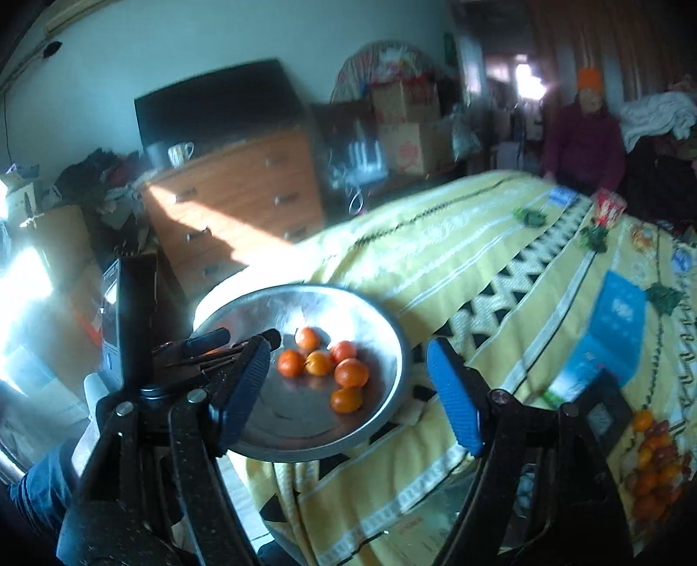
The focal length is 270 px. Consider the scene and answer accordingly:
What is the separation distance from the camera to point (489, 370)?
1.049 feet

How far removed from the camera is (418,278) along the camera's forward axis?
0.513m

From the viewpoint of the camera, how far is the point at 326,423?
0.972 ft

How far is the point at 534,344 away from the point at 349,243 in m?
0.468

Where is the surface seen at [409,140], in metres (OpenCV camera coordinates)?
(0.388, -0.810, 1.421)

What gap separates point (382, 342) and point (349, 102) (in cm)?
165.3

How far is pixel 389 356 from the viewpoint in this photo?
32.3cm

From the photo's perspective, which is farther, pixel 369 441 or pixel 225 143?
pixel 225 143

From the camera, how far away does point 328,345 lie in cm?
40.1

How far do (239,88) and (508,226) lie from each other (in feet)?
4.470

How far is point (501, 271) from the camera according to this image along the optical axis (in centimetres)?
48.9

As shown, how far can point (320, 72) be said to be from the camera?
51.95 inches

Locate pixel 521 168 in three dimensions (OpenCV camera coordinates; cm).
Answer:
(257.5, -156.9, 304.3)

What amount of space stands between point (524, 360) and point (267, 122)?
1350 mm

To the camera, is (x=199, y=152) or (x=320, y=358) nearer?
(x=320, y=358)

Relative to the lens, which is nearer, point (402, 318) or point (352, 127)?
point (402, 318)

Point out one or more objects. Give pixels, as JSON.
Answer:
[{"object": "blue box", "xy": [610, 344]}]

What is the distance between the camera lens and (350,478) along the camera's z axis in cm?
22.6
